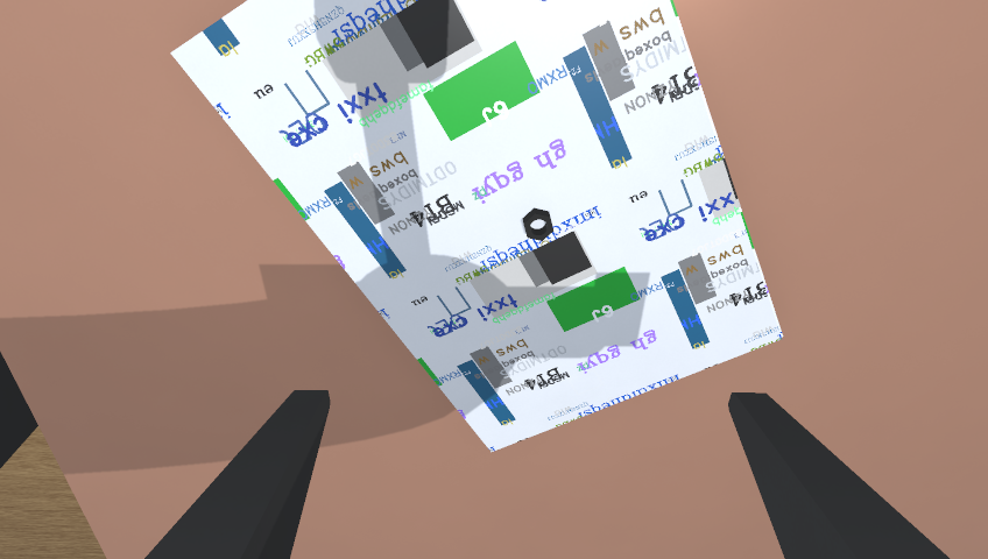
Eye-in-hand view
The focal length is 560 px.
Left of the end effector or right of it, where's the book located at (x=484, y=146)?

Left.

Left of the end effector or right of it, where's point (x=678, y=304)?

Right.

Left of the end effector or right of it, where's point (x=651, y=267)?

Right.

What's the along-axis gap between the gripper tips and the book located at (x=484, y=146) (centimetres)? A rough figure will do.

8 cm.

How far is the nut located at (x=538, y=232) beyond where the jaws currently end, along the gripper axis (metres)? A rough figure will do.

0.08 m.

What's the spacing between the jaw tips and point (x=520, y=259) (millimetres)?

81 mm.

